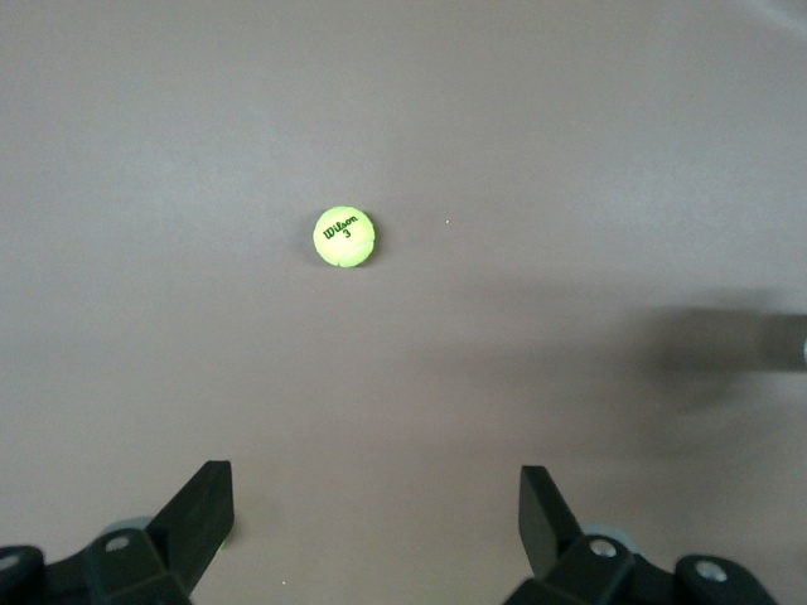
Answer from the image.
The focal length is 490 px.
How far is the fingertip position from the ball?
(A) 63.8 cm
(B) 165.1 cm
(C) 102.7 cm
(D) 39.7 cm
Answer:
(D)
